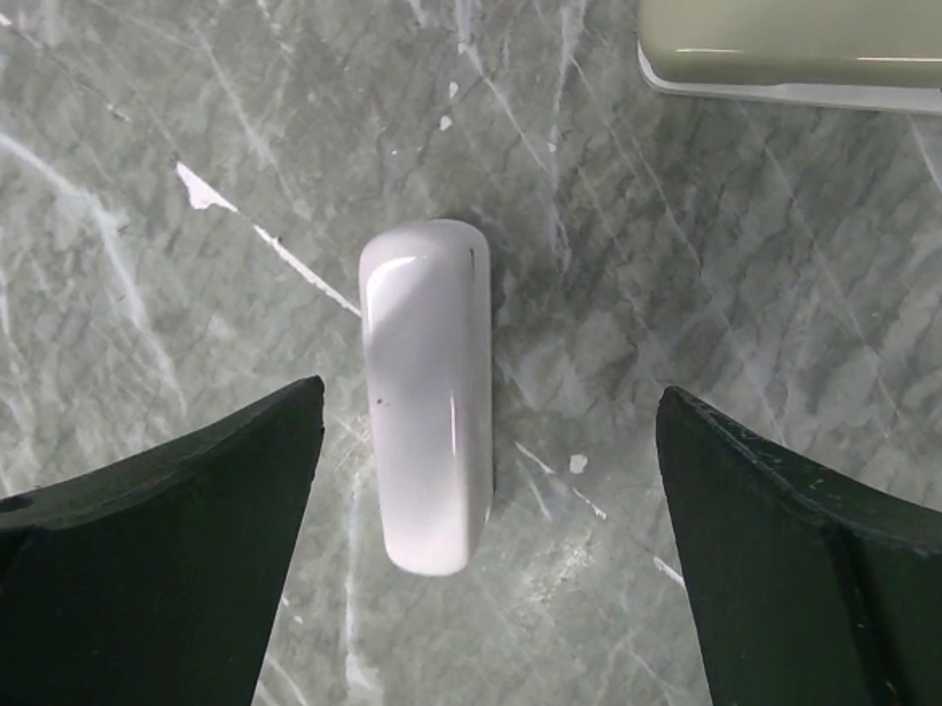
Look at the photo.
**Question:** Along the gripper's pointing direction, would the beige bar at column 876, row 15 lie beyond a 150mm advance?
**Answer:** no

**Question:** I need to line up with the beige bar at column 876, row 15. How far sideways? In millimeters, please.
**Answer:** Around 89mm right.

